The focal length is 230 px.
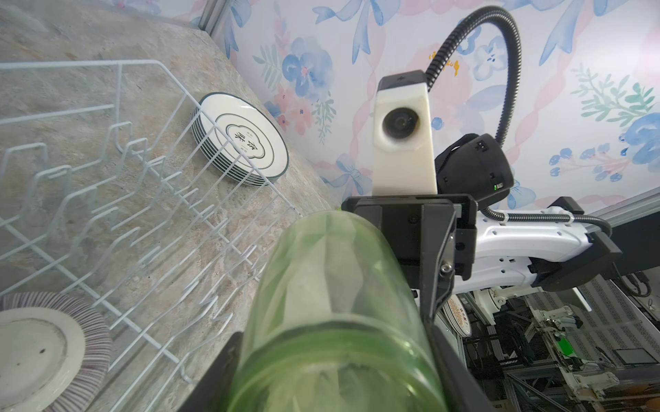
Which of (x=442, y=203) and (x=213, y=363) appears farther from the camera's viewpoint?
(x=442, y=203)

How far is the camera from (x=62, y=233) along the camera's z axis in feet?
0.82

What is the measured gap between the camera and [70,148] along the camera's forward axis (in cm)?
29.2

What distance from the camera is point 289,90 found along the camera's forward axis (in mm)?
681

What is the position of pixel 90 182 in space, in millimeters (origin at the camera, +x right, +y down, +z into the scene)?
(-293, -34, 290)

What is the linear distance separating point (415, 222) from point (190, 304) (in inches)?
11.74

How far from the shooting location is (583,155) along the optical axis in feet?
1.72

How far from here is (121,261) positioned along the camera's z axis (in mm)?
275

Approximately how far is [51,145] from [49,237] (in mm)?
114

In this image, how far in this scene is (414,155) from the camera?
157 mm

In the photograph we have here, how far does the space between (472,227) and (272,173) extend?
39.4cm

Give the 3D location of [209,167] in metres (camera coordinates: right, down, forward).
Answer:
(-0.214, -0.077, 0.430)

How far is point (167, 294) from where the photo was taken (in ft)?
0.96

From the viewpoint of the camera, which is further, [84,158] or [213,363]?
[84,158]

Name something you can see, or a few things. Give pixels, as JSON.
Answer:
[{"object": "green tumbler", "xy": [335, 285]}]

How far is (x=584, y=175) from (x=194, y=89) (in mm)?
903

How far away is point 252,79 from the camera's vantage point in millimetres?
704

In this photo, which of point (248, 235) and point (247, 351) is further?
point (248, 235)
